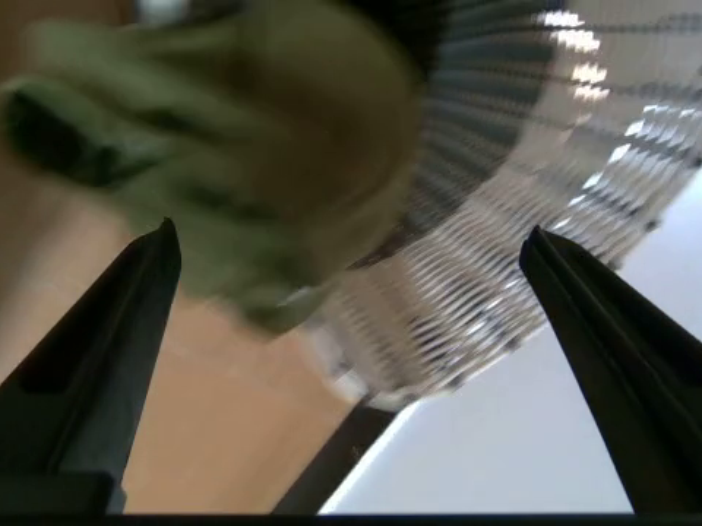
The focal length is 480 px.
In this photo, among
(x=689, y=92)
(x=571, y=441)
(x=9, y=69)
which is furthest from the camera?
(x=571, y=441)

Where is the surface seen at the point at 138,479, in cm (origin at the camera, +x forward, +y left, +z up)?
(74.8, 35.0, -35.7)

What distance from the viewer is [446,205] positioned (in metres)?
0.47

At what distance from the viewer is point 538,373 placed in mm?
782

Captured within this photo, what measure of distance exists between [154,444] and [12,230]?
397 millimetres

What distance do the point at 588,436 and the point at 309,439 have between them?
1.504ft

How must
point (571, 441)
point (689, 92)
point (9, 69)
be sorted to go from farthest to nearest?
1. point (571, 441)
2. point (9, 69)
3. point (689, 92)

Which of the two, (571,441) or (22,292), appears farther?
(571,441)

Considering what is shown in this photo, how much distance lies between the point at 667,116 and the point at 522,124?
119 millimetres

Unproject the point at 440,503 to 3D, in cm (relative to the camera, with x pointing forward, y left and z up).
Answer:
(76.0, -14.2, -38.3)

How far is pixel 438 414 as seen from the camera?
2.804 feet

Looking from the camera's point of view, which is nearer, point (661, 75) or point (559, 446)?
point (661, 75)

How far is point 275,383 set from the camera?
0.78m

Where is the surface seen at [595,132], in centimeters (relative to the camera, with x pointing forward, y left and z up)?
(39.0, -19.5, 10.5)

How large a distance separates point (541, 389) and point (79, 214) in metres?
0.71

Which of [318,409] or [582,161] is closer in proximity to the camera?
[582,161]

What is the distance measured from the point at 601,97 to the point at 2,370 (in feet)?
2.42

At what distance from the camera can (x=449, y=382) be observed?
345mm

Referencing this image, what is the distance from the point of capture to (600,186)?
37.8 cm

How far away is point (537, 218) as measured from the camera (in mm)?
405

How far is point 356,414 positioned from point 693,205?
64.6 cm

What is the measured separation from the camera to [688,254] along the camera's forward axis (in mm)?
717

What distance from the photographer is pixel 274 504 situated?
3.010 ft
